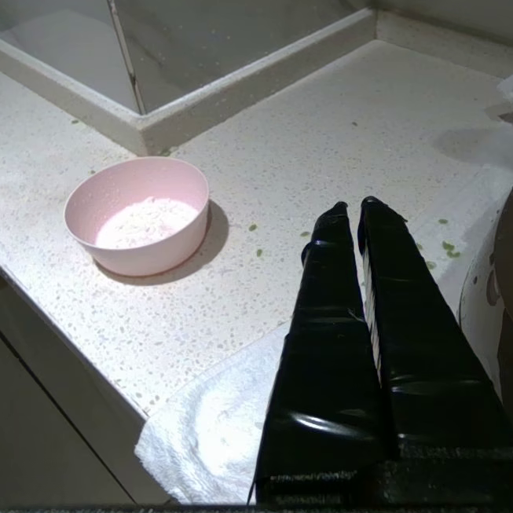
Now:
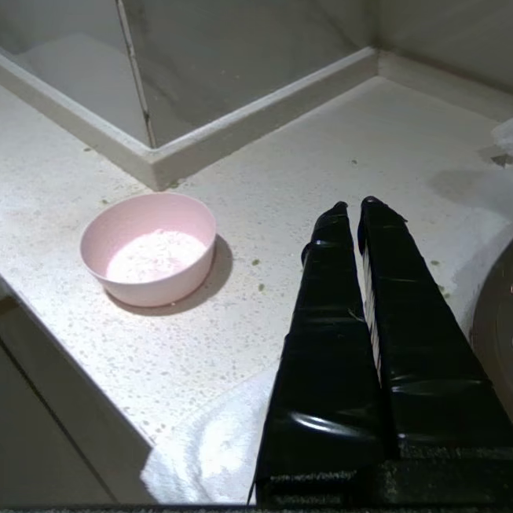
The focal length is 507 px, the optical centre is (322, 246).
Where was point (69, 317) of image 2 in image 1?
[57, 290]
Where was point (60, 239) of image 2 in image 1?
[47, 211]
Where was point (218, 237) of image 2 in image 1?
[213, 203]
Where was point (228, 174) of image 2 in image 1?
[222, 140]
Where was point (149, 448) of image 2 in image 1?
[143, 421]
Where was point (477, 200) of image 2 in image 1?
[486, 158]
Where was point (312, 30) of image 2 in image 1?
out of view
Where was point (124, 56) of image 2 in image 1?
[105, 14]
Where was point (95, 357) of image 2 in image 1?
[84, 329]
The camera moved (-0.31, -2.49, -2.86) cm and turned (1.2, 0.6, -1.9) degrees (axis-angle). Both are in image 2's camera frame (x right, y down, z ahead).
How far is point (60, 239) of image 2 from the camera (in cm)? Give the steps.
Same point in image 1: (47, 211)
Lens distortion: small
Corrected for the turn = (47, 211) rotated by (-1.2, -0.6, 1.9) degrees = (42, 212)
Parallax in y = 212 - 239 = -27 px
Pixels from centre = 212 - 246 = -34 px
Depth = (focal length * move down - pixels from centre * move ahead) / parallax = (507 * (-2.49) - (-34) * (-2.86)) / (-27) = (-1262.43 - 97.24) / (-27) = -1359.67 / (-27) = 50.4 cm
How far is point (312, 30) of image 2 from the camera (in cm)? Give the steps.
Same point in image 1: out of view, so can't triangulate
Estimated depth ≈ 66.6 cm
